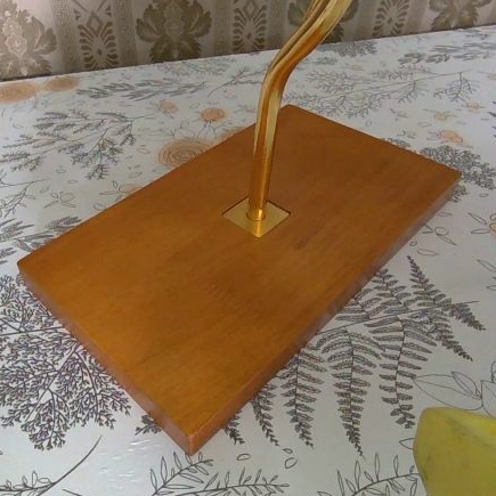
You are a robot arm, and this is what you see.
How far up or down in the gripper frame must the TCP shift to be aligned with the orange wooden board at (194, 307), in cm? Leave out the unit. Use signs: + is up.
-2.4
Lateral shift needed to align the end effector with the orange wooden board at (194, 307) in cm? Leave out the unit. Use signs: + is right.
+0.2
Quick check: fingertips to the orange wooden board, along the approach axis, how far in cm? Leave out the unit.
9.6
